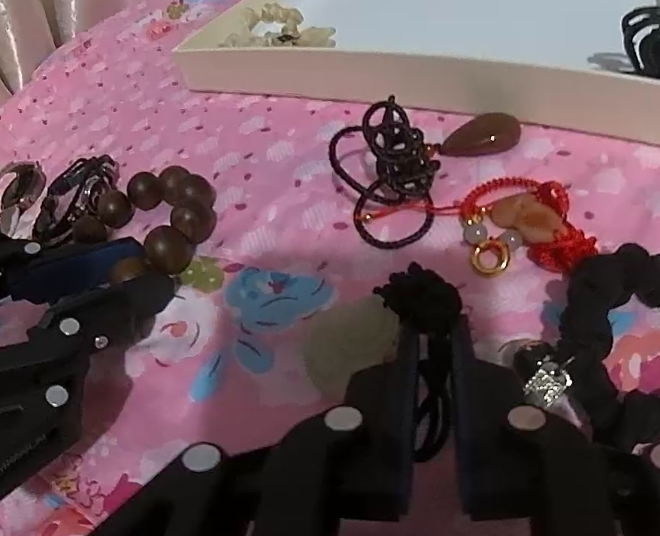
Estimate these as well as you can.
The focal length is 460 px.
**I'm trying to tell which is farther from the camera, the spot at (x=318, y=248) or the spot at (x=535, y=47).**
the spot at (x=535, y=47)

**How far away from the viewer does the spot at (x=289, y=307) sit? Report lengths in meters. No need to be exact.**
0.16 metres

**How far into the scene is the spot at (x=208, y=169), counting from the camera? Report lengths in meters. No need to be exact.**
0.23 metres

**Between the spot at (x=208, y=169) and the spot at (x=395, y=413), how far is it? Report lengths in meters. No need to be exact.**
0.18 metres

